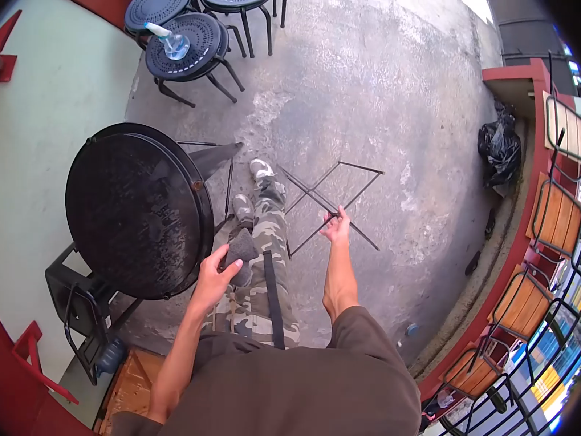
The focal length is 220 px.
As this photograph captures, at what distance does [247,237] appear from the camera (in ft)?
1.392

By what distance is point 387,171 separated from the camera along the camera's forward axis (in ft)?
4.094

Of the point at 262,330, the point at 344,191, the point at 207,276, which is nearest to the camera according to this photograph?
the point at 207,276

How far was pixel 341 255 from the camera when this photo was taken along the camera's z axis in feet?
1.818

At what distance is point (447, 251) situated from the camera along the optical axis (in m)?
1.508

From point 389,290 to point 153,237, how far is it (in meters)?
1.648

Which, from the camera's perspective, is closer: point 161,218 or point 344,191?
point 161,218

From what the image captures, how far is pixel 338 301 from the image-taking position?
38.9 cm

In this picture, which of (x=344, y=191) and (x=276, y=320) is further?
(x=344, y=191)

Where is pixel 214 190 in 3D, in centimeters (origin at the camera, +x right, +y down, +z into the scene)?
(-40.6, -15.2, 115.4)

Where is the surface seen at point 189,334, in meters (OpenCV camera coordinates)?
(-0.168, 0.197, 0.313)

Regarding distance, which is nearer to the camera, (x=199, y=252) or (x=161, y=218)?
(x=161, y=218)

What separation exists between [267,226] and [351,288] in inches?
15.32

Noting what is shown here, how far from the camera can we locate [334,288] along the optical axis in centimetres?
42.8

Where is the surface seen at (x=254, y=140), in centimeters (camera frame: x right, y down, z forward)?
(-18.5, -40.9, 111.0)

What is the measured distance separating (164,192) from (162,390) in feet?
1.267

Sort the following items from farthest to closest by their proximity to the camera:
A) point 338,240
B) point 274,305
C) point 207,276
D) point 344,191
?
point 344,191 > point 338,240 > point 274,305 > point 207,276

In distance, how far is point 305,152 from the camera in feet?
3.779

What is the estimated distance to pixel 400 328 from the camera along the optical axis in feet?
5.684

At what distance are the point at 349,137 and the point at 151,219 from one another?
3.502ft

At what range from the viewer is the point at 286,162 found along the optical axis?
1.158 m

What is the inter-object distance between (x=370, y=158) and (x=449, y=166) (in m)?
0.722

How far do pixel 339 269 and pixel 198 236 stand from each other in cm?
32.3
